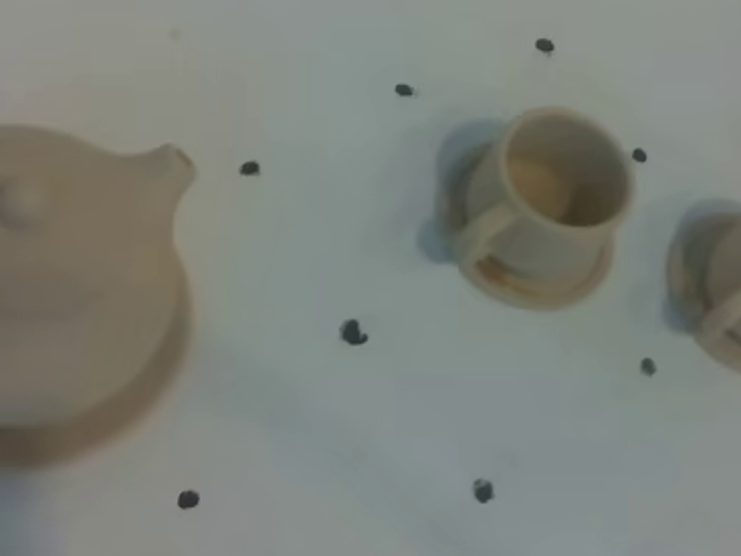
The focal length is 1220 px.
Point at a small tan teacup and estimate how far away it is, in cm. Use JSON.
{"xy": [536, 211], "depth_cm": 44.1}
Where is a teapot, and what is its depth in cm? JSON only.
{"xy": [11, 286], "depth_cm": 33.9}
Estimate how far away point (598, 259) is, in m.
0.494
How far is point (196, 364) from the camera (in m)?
0.407
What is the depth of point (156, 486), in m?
0.387
